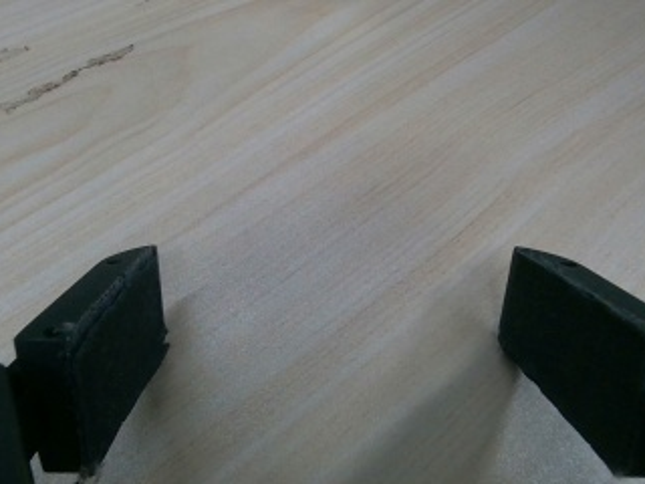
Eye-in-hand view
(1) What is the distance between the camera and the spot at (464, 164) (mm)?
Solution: Roughly 138 mm.
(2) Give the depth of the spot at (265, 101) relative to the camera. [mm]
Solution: Roughly 145 mm.
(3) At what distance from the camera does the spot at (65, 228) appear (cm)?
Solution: Roughly 11.9 cm.
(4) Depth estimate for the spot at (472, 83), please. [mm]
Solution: Roughly 154 mm.
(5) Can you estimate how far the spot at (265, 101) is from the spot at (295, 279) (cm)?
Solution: Roughly 6.4 cm.
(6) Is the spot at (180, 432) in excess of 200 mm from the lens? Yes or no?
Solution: No.
